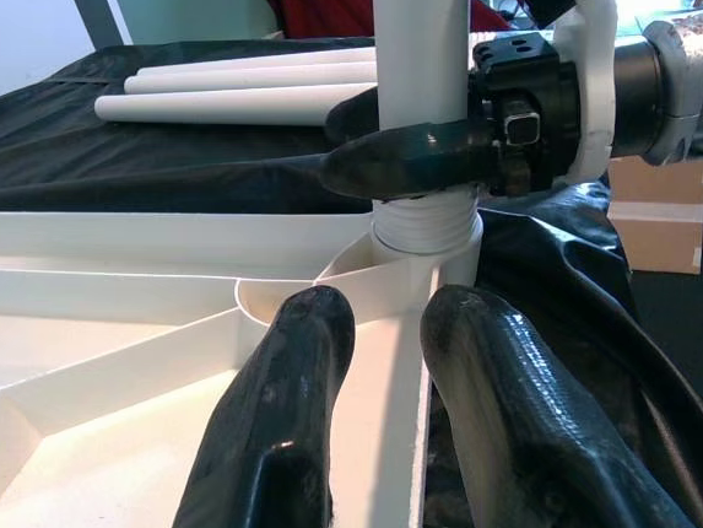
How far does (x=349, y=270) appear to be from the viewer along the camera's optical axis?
0.229 m

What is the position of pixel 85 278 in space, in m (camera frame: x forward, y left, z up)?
(0.241, 0.130, -0.007)

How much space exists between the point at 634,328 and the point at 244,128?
35.4 centimetres

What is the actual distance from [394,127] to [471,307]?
13.6 centimetres

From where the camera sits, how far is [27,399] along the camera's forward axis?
188 mm

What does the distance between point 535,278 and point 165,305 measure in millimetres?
177

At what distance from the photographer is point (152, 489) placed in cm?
17.0

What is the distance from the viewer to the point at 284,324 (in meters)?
0.083

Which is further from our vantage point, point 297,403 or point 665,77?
point 665,77

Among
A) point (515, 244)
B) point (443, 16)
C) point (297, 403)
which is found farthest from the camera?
point (515, 244)

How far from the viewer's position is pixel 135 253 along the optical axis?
0.972 feet

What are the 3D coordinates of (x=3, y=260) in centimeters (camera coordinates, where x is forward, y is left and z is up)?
(31.6, 22.4, 0.2)

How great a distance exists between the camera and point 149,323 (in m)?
0.246

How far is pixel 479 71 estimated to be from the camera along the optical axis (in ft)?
0.663

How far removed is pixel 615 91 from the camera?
18.5 centimetres

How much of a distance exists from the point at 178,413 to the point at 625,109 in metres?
0.215

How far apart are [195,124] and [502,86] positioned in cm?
35.3

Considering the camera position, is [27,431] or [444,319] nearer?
[444,319]

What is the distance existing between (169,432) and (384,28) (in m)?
0.173

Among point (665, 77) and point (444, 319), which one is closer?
point (444, 319)

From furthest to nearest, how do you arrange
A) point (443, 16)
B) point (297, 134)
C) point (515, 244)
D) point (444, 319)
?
1. point (297, 134)
2. point (515, 244)
3. point (443, 16)
4. point (444, 319)

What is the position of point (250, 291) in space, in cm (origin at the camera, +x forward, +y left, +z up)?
(21.3, 4.3, -1.2)

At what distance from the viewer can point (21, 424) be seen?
0.189 m
